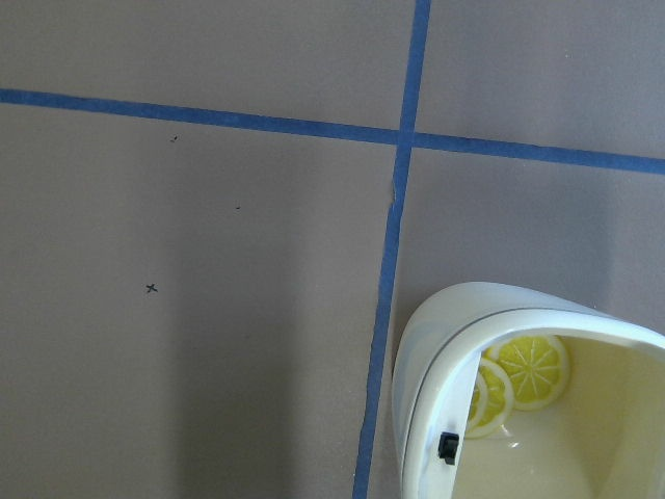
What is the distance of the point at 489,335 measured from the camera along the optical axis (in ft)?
0.660

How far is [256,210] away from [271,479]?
0.199 m

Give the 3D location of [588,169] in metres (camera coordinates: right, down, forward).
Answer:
(0.174, -0.053, 0.328)

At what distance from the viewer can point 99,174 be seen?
1.120 ft

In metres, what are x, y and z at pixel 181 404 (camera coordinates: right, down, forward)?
(-0.112, 0.116, 0.354)

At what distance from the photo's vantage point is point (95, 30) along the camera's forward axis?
0.334 metres

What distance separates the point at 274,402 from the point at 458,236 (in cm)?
17.9

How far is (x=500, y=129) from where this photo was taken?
1.076 feet

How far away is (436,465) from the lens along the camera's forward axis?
212mm

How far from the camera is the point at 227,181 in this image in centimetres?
33.8

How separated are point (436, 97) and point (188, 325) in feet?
0.781

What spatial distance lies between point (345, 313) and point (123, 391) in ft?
0.573

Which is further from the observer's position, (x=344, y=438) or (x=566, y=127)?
(x=344, y=438)

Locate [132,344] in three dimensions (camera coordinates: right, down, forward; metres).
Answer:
(-0.147, 0.071, 0.352)

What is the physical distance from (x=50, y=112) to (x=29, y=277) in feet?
0.392

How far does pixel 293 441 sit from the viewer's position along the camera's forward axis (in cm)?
35.3

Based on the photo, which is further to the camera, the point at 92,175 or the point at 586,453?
the point at 92,175

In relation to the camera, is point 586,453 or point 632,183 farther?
point 632,183

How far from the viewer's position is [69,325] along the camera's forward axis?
352 millimetres

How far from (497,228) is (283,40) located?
7.73 inches

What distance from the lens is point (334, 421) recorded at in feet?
1.150
